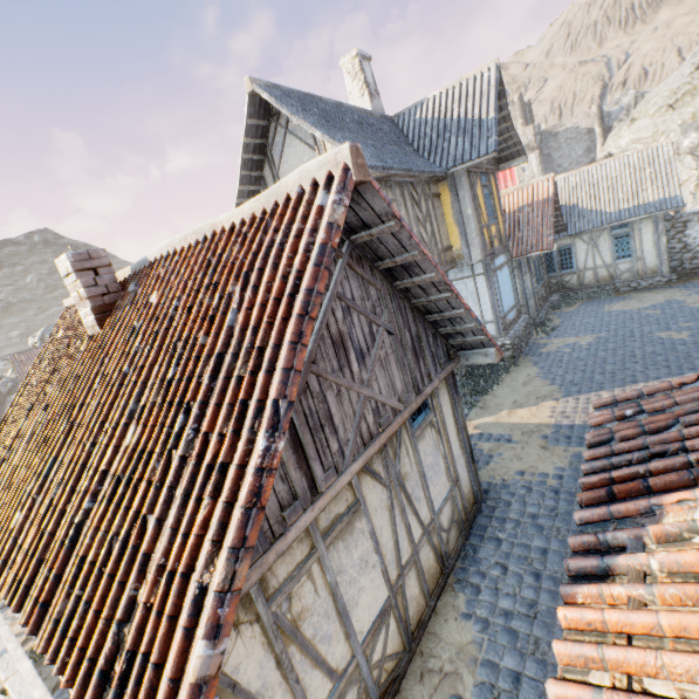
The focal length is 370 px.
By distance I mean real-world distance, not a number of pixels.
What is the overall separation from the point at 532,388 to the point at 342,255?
951cm

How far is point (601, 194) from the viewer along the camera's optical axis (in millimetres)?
18882

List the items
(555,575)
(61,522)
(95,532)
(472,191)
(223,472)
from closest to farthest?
(223,472) → (95,532) → (61,522) → (555,575) → (472,191)

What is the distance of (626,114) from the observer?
142ft

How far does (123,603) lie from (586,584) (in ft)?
9.32

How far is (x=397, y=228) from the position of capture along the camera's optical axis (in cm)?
394

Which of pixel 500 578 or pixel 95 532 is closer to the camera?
pixel 95 532

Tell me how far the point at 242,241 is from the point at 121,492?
259cm

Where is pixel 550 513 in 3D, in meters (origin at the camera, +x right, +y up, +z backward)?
(3.56, -2.89, -6.55)

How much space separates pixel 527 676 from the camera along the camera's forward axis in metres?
4.33

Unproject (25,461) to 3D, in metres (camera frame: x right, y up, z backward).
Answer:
(-4.42, -1.53, -5.13)

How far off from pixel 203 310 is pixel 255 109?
27.8 feet

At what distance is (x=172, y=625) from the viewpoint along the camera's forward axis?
216 centimetres

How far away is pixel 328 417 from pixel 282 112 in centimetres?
850

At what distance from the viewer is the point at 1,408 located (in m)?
30.8

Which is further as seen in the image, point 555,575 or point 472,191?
point 472,191

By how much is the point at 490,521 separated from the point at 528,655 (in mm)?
2349

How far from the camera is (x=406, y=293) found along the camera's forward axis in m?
5.12

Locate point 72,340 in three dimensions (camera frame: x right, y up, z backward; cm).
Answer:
(-477, 17, -648)

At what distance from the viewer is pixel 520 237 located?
671 inches

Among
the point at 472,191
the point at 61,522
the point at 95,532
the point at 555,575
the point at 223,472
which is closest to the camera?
the point at 223,472

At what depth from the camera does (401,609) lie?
486 centimetres

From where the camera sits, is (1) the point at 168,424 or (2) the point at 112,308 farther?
(2) the point at 112,308
